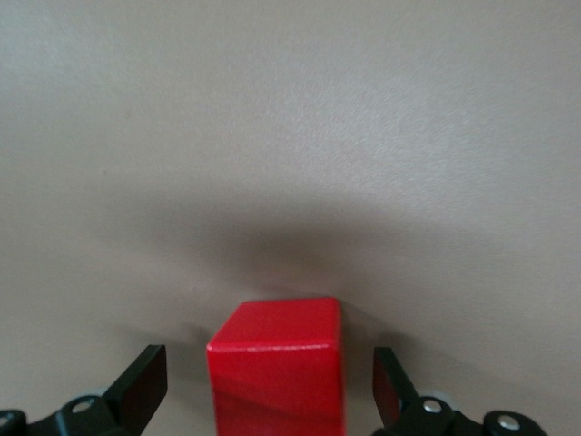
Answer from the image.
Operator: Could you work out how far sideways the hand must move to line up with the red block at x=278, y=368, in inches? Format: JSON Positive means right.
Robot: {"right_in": 0.2}
